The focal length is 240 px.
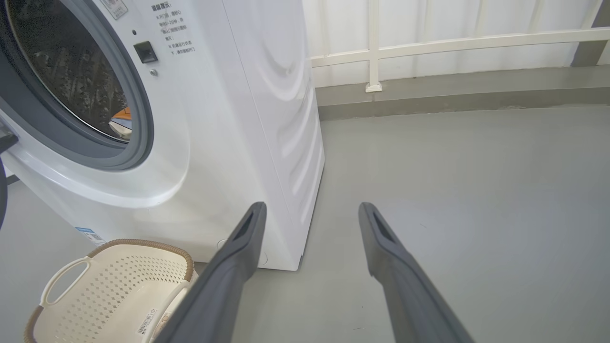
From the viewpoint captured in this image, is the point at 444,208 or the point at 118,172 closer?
the point at 118,172

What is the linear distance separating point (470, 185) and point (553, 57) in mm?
801

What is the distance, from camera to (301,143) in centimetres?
49.2

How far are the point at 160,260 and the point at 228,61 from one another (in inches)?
17.45

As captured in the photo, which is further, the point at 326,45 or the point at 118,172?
the point at 326,45

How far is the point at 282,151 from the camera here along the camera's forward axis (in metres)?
0.390

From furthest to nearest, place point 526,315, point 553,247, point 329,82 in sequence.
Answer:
point 329,82 → point 553,247 → point 526,315

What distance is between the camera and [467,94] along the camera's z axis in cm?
82.2

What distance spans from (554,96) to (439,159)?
52.6 cm

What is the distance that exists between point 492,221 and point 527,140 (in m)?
0.362

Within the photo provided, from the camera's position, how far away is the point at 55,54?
1.457ft

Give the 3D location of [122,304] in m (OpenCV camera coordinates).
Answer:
(-0.401, 0.297, 0.497)

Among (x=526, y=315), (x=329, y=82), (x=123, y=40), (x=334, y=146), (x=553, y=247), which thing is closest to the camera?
(x=123, y=40)

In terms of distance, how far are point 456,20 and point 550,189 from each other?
651 mm

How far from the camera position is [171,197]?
0.382 metres

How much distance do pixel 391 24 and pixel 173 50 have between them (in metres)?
0.872

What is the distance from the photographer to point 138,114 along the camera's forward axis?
307mm

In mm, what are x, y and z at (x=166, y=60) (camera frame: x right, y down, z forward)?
(-147, -117, 246)

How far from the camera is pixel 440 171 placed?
0.635m

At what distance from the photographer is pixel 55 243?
70.6cm

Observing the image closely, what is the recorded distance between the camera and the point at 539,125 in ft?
2.291

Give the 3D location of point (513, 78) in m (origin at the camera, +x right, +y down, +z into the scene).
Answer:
(0.787, -0.344, 0.843)

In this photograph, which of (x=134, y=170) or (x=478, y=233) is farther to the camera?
(x=478, y=233)
